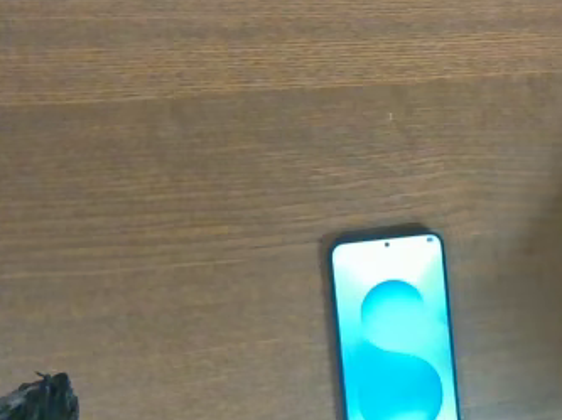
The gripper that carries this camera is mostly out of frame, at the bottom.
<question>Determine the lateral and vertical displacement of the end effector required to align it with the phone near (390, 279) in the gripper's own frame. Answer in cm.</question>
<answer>3.5 right, 12.0 down</answer>
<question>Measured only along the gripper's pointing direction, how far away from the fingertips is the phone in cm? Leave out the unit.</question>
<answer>22.8</answer>
